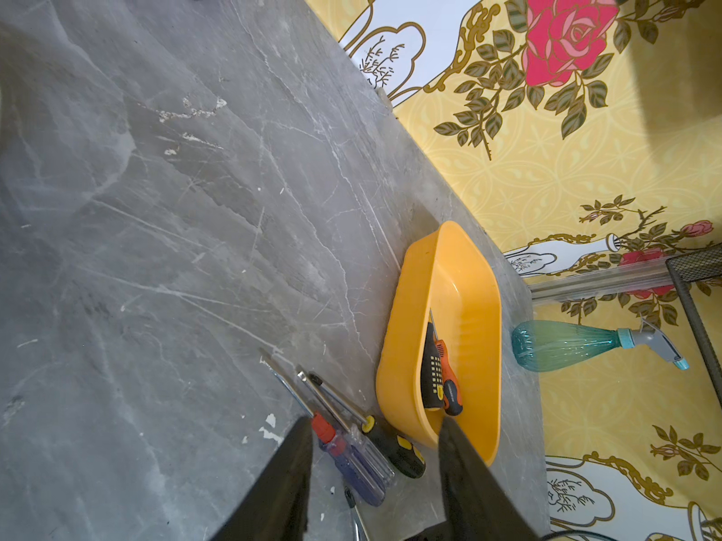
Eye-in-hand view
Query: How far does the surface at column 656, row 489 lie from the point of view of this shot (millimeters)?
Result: 520 mm
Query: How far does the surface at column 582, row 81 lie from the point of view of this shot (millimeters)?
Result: 410 mm
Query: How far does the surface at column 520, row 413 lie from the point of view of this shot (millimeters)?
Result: 550 mm
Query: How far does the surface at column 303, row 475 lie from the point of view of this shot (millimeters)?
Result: 87 mm
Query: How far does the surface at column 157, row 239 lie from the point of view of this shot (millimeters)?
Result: 210 mm
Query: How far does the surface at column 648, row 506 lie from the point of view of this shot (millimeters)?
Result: 519 mm
